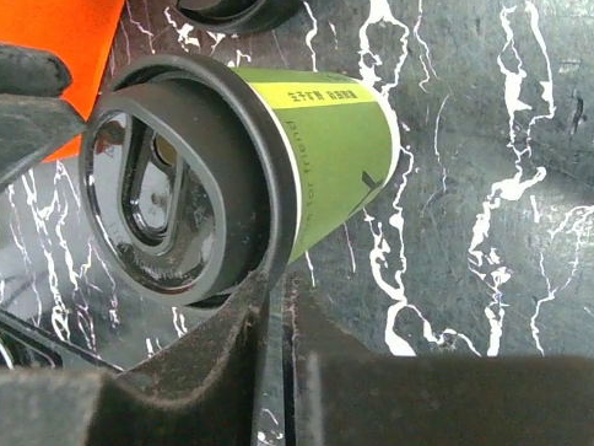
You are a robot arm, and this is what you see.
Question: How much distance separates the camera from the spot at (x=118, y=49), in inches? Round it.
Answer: 13 in.

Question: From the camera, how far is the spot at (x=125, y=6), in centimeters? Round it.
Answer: 33 cm.

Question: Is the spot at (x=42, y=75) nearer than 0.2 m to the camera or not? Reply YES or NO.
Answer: YES.

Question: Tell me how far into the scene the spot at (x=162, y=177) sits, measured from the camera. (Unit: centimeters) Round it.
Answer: 16 cm.

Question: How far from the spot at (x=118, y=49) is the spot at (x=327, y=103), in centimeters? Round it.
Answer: 21 cm.

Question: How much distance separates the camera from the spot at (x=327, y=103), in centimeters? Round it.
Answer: 19 cm.

